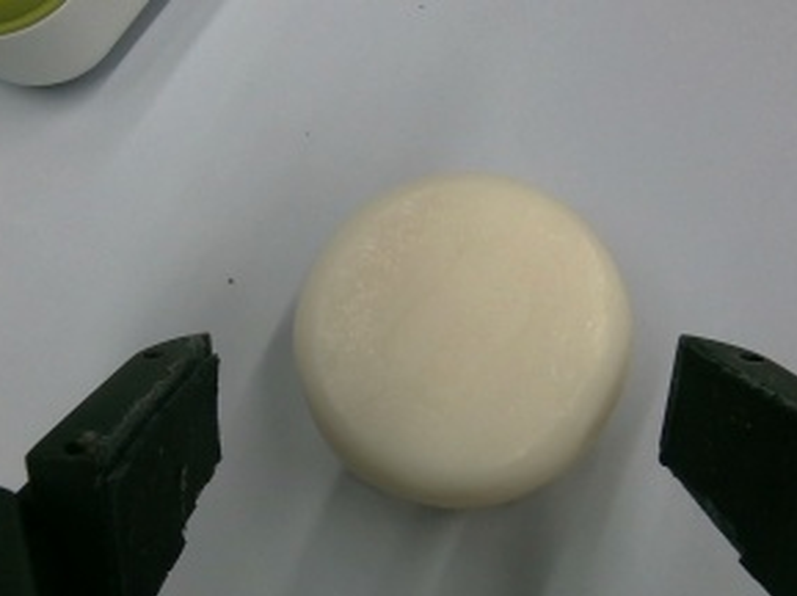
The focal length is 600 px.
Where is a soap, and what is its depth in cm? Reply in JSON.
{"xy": [464, 338], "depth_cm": 10.9}
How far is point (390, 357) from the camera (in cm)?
10.9
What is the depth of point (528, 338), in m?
0.108
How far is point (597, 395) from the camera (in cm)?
10.6
